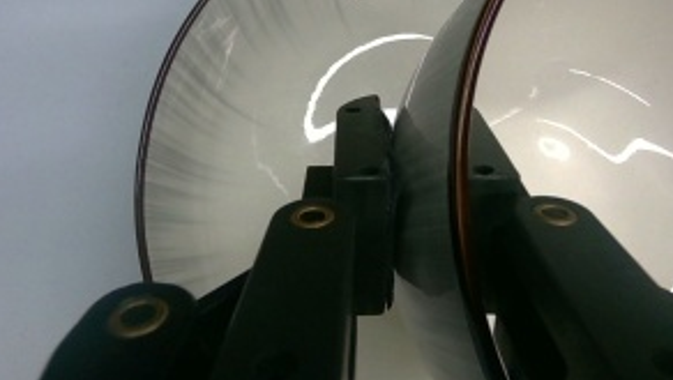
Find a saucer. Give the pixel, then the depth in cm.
<261, 102>, 14.3 cm

